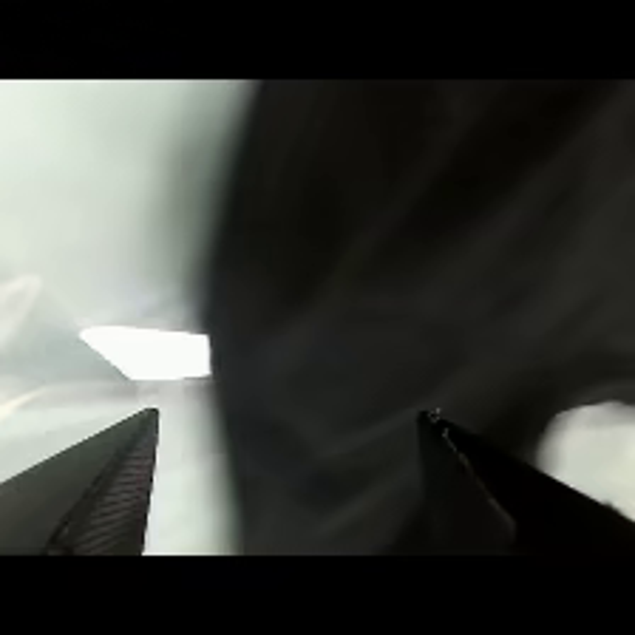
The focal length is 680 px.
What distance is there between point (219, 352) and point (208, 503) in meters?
0.062

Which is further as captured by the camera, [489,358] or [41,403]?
[489,358]

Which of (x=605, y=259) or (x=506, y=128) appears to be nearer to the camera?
(x=506, y=128)

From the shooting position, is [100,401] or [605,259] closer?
[100,401]

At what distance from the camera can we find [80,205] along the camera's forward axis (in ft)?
0.454

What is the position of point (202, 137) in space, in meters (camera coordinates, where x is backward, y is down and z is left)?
(-0.144, -0.040, 0.020)

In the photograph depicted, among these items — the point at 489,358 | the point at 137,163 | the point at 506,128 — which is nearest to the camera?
the point at 137,163

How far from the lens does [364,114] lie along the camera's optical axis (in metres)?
0.163

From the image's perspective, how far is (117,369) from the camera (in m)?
0.168

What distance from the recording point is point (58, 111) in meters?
0.125

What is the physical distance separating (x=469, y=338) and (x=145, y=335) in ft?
0.409

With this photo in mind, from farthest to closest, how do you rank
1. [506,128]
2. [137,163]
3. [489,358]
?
[489,358], [506,128], [137,163]

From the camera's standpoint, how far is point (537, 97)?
0.191 metres

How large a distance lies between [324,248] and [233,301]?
0.028 meters

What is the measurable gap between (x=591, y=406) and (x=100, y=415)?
0.834 ft

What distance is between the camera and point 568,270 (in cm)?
25.1

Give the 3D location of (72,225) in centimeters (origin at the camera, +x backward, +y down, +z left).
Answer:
(-14.0, -2.1, 4.6)

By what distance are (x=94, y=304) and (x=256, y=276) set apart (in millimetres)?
42

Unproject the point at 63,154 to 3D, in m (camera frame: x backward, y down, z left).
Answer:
(-0.131, -0.033, 0.045)

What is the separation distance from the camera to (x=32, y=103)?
0.122 metres

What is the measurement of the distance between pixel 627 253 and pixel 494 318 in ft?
0.223

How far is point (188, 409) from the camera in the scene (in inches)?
7.44

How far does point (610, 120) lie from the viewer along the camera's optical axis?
214 mm
